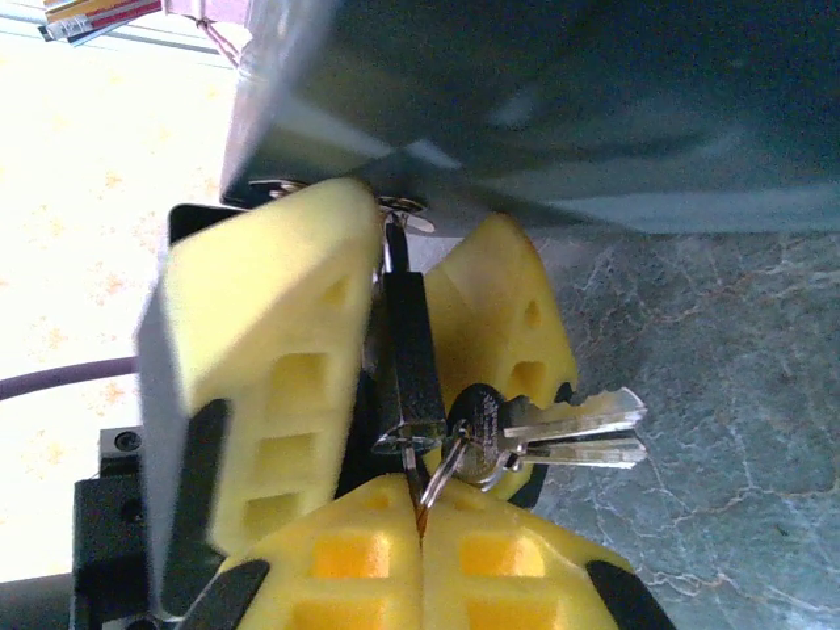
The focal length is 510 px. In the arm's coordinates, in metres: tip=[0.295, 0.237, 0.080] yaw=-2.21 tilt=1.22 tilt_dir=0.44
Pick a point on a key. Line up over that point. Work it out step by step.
Key: at (515, 433)
Where the gripper would land: (427, 503)
Gap right in the picture ≈ 0.006 m
Gap up in the picture ≈ 0.012 m
Picture right, in the arm's axes = (cos(yaw), sin(yaw)) = (cos(-2.21), sin(-2.21)) = (-0.597, -0.803)
Picture up, in the arm's axes = (-sin(yaw), cos(yaw)) = (0.803, -0.597)
Move = gap right * picture right + gap up * picture up = 0.006 * (-0.597, -0.803) + 0.012 * (0.803, -0.597) = (0.006, -0.012) m
New position = tip + move = (0.295, 0.237) + (0.006, -0.012) = (0.301, 0.225) m
Distance to move = sqrt(0.006^2 + (-0.012)^2) = 0.013 m
Lined up already (within 0.02 m)? 0.013 < 0.02, so yes
